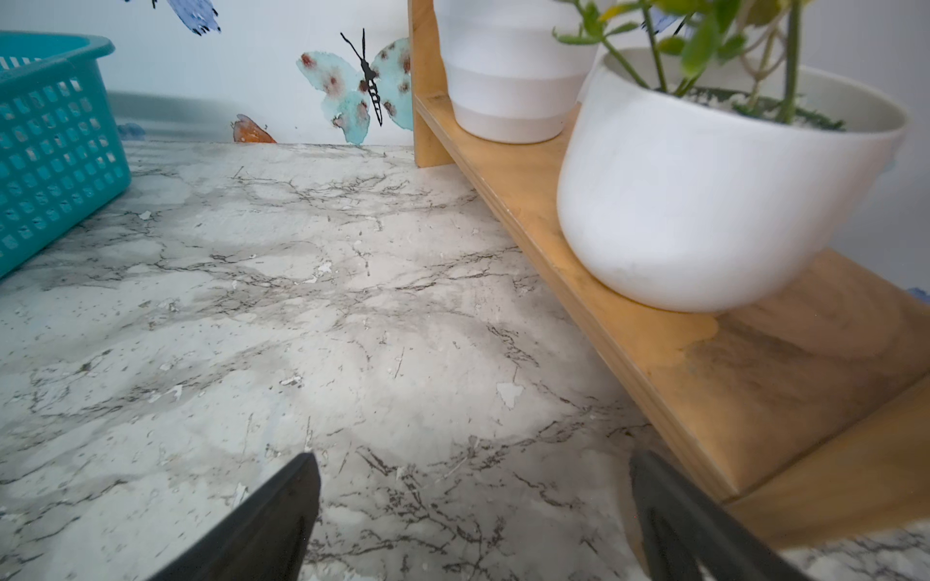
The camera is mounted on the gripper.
The white pot at pixel x=705, y=201 is to the right of the end effector, true? Return a boolean. -> True
How far ahead, along the approach direction, is the white pot at pixel x=705, y=201 from the gripper fingers? No need to be exact. -> Roughly 42 millimetres.
To aim the TCP right at the white pot at pixel x=705, y=201, is that up or down in the image? -> Up.
